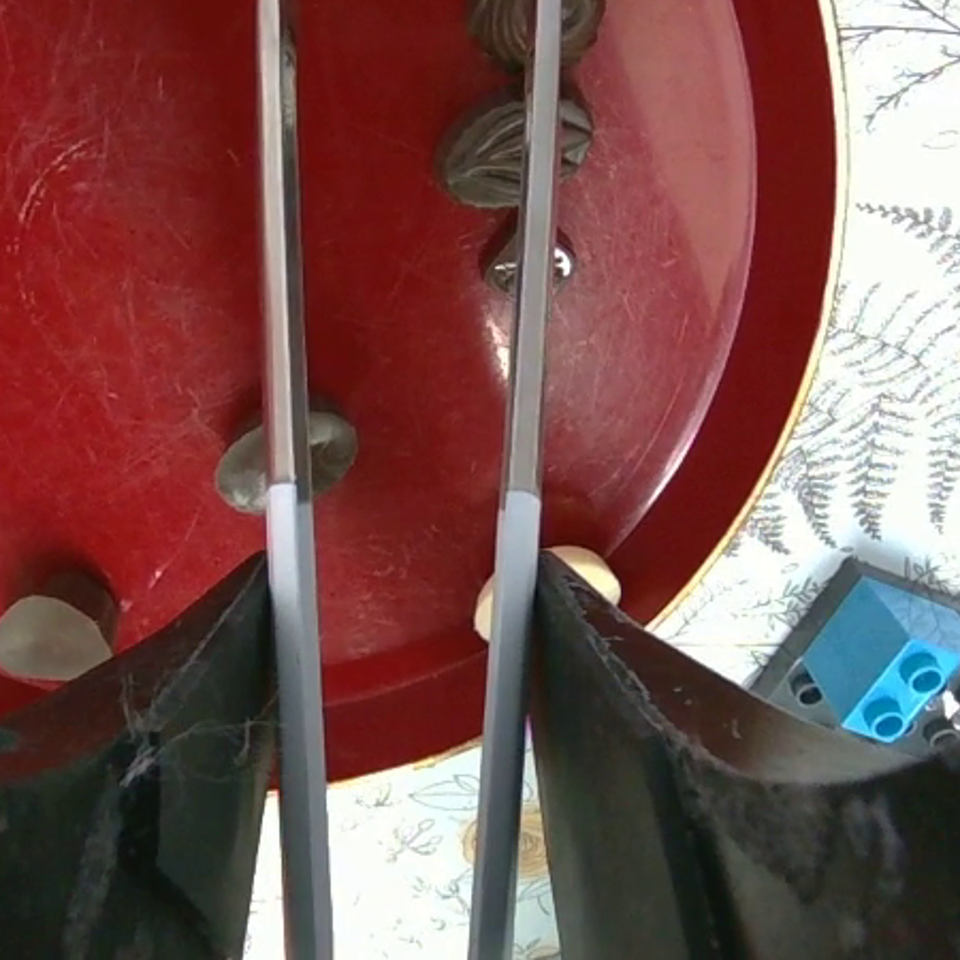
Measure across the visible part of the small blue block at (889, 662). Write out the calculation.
Actual span ≈ 3.3 cm
Edges: (833, 617), (933, 697)
Apparent span = √((933 − 833)² + (697 − 617)²) = 128 px
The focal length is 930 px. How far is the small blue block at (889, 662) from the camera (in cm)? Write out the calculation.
Depth = focal length × actual span ÷ apparent span = 930 × 3.3 ÷ 128 = 24.0 cm
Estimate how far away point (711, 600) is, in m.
0.272
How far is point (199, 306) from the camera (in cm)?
22.6
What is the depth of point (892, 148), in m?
0.211
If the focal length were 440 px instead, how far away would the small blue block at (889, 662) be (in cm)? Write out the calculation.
Depth = focal length × actual span ÷ apparent span = 440 × 3.3 ÷ 128 = 11.3 cm
